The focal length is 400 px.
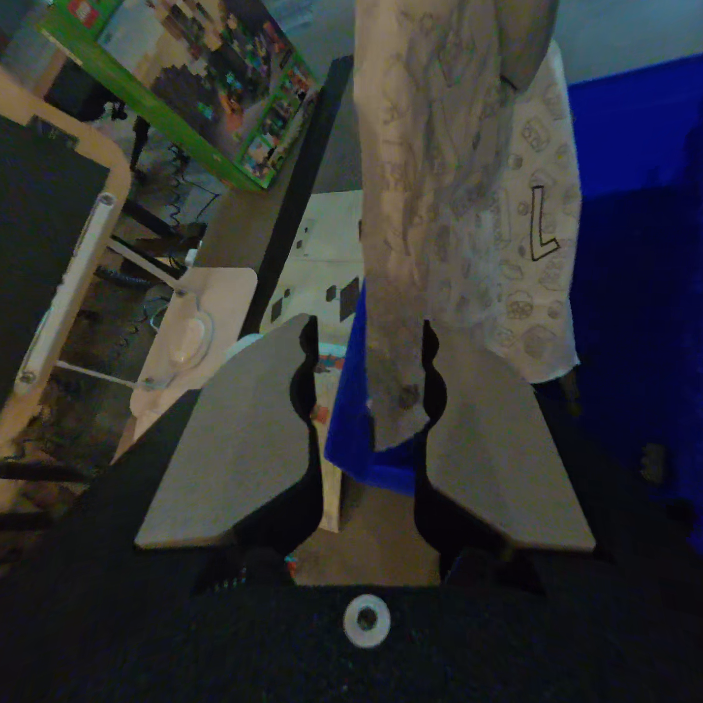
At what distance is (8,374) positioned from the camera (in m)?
0.377

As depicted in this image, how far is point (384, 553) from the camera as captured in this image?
1.084 feet

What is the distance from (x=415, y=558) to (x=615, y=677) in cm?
30.4

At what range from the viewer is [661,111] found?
10.12 inches

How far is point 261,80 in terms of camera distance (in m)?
0.530

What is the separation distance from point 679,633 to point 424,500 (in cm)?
3.8

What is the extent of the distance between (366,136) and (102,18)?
1.472ft

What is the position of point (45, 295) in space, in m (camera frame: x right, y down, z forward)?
(-0.289, -0.053, 0.394)

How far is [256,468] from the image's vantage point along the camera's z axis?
0.075 metres

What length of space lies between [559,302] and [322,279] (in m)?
0.297

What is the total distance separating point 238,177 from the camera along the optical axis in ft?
1.867

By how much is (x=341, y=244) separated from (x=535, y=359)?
0.310 meters

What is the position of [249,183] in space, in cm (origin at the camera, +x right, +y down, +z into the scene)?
(-14.1, -23.7, 56.7)

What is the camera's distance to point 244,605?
0.052m

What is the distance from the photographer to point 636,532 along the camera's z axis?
0.202 feet

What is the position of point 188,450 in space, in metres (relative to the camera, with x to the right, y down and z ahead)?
(-0.031, 0.019, 0.079)

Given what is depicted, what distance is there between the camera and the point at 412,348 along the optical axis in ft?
0.529
